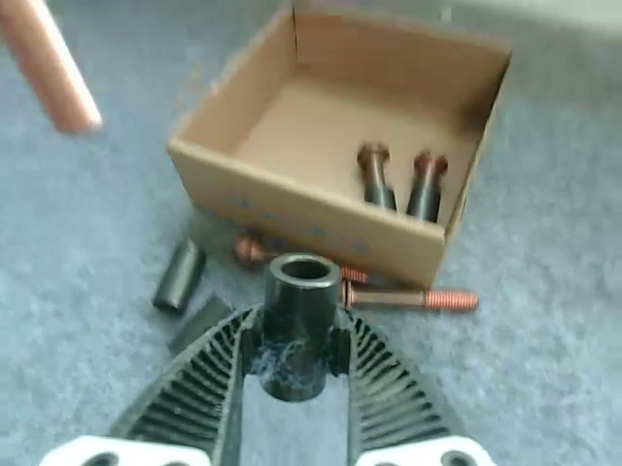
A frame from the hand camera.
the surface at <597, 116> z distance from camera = 0.31 m.
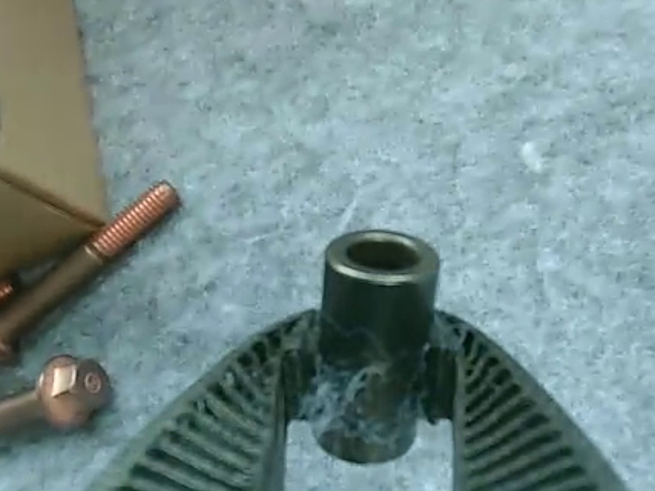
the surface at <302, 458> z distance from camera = 0.18 m.
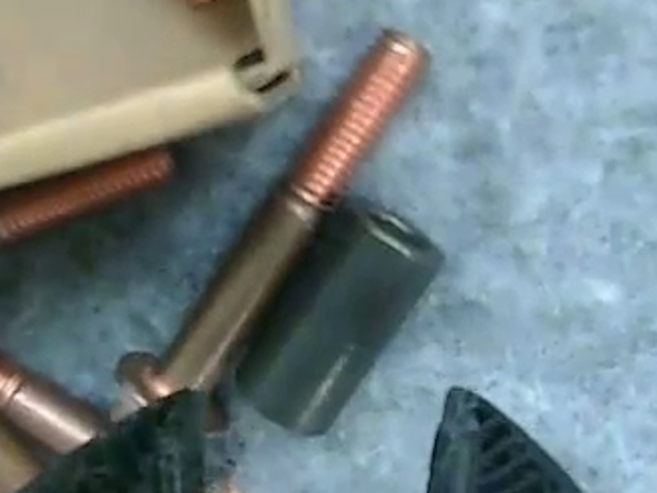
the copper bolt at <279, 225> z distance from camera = 0.14 m.
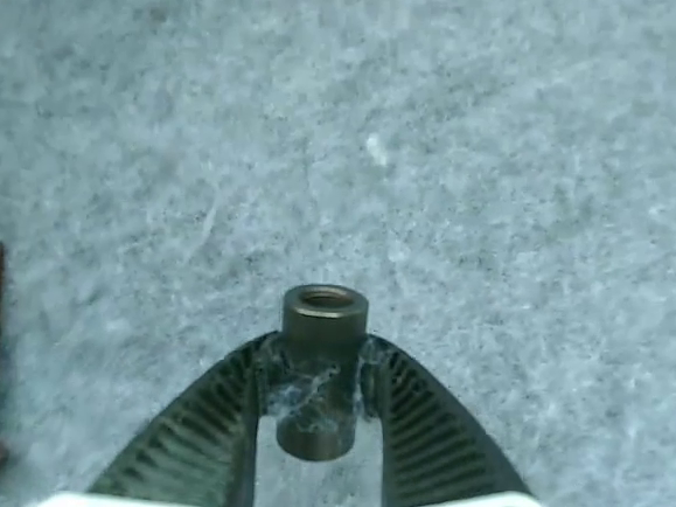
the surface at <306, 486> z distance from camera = 0.16 m.
